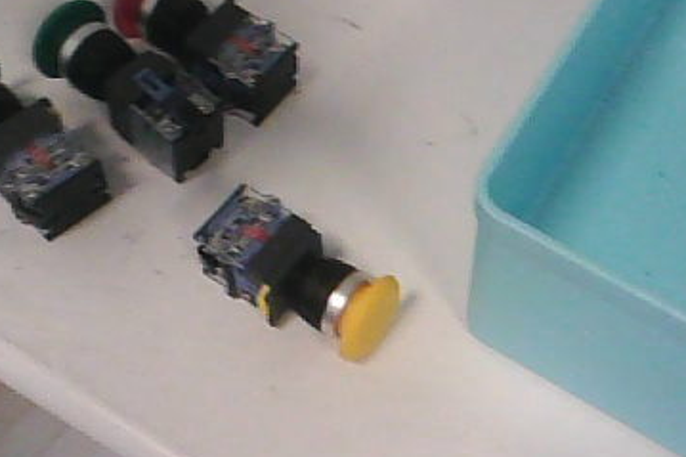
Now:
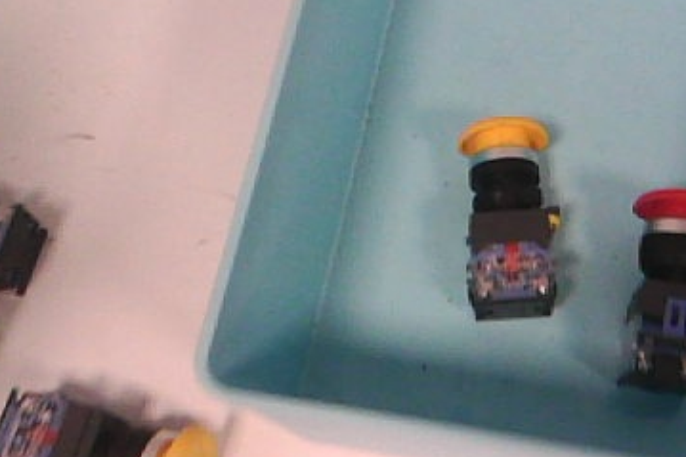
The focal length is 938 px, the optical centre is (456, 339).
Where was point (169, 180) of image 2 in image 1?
[416, 85]
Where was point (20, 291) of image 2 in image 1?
[256, 122]
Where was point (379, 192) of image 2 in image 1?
[599, 161]
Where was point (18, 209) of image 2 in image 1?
[289, 49]
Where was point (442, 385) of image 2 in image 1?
hidden
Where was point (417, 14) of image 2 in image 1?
[671, 37]
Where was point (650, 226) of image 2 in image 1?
out of view
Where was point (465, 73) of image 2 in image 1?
out of view
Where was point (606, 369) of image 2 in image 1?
out of view
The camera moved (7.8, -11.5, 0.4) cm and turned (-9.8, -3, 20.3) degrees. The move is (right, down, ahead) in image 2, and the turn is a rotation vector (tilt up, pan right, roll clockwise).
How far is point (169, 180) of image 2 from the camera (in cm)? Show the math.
Same point in image 1: (416, 85)
Lens distortion: small
With the camera's turn undone = (416, 85) rotated by (9.8, 3, -20.3) degrees = (343, -69)
Disparity in y = -69 - 180 = -249 px
Pixels from centre = -69 - 339 = -408 px
Depth = (focal length * move down - pixels from centre * move ahead) / disparity = (938 * (-11.5) - (-408) * 0.4) / (-249) = (-10787 - (-163.2)) / (-249) = -10623.8 / (-249) = 42.7 cm
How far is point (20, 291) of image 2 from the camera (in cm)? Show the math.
Same point in image 1: (256, 122)
Lens distortion: small
With the camera's turn undone = (256, 122) rotated by (9.8, 3, -20.3) degrees = (204, 31)
Disparity in y = 31 - 291 = -260 px
Pixels from centre = 31 - 339 = -308 px
Depth = (focal length * move down - pixels from centre * move ahead) / disparity = (938 * (-11.5) - (-308) * 0.4) / (-260) = (-10787 - (-123.2)) / (-260) = -10663.8 / (-260) = 41.0 cm
